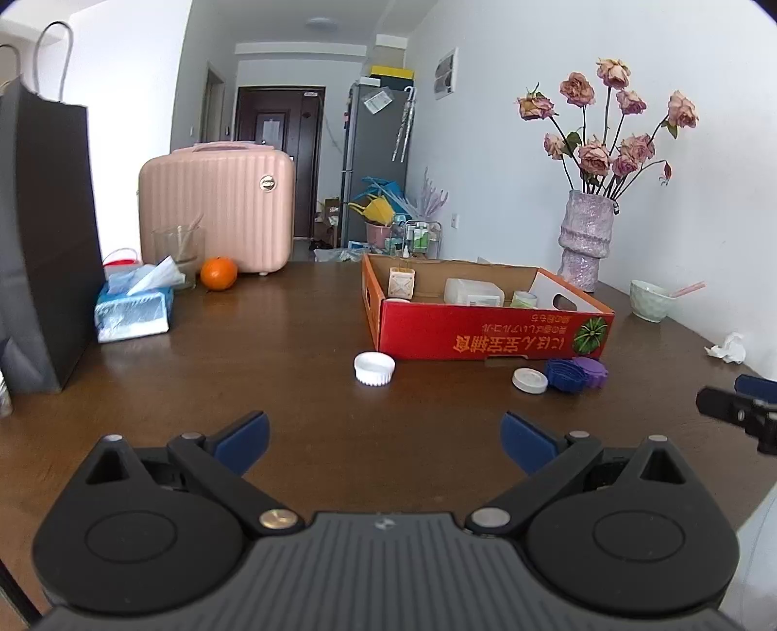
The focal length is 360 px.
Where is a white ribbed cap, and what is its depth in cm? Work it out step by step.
Pixel: (374, 369)
Edges: (354, 369), (394, 369)
Size in the image = 394 - 354 = 40 px
Real size: about 4.0 cm
Depth = focal length * real size / size in the image = 360 * 4.0 / 40 = 36.0 cm
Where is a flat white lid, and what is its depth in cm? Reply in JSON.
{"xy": [531, 380], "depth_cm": 36.8}
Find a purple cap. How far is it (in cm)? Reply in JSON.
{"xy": [590, 372], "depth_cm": 38.1}
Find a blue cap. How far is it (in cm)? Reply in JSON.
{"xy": [566, 374], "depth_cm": 36.8}
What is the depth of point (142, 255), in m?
0.553
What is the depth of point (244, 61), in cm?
353.2
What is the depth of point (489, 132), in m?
1.620
